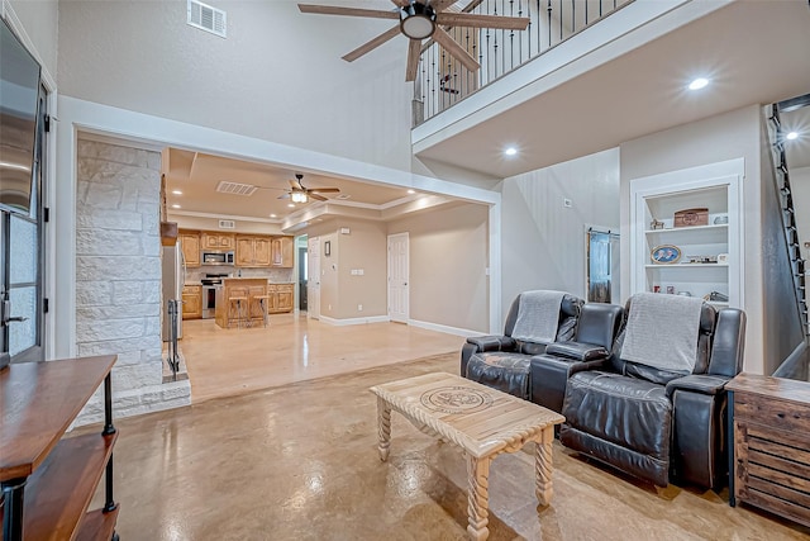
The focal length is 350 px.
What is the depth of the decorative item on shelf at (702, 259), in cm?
379.5
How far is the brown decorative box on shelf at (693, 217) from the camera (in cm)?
380.3
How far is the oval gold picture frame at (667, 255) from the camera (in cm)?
403.9
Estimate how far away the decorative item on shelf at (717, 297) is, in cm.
370.7
